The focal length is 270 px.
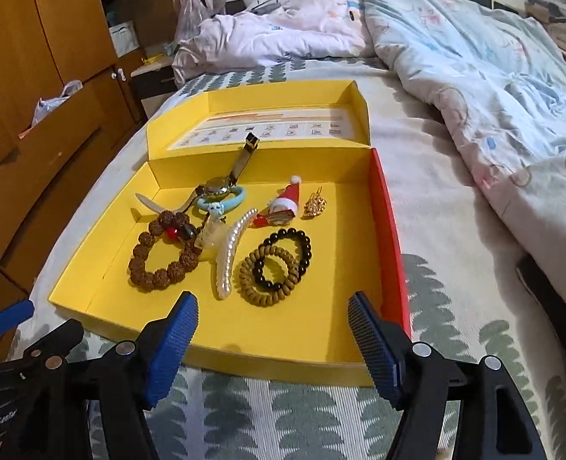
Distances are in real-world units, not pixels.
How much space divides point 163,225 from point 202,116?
332 millimetres

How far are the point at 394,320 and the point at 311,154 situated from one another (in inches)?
8.85

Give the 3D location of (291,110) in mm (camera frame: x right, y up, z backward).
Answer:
(17, 225, -472)

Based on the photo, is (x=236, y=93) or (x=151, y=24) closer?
(x=236, y=93)

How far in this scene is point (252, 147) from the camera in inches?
12.41

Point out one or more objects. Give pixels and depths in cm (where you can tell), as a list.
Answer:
- small Santa-hat clip [287, 205]: 27.8 cm
- rumpled pale quilt [492, 92]
- gold trinket [314, 205]: 30.6 cm

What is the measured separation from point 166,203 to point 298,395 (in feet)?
1.01

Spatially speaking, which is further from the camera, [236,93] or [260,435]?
[236,93]

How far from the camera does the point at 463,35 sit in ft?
2.15

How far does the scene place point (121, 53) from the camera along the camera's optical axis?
47.18 inches

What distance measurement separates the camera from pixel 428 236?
0.27 meters

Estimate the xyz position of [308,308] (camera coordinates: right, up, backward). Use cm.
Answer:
(2.2, -6.6, -22.0)

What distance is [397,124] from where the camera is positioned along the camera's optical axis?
1.338 feet

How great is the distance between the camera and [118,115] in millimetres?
1269

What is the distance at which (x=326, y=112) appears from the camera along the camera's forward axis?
0.45m

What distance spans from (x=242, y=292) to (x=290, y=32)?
2.763ft

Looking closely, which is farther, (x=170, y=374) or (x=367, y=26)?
(x=367, y=26)

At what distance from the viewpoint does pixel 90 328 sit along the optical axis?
0.696ft
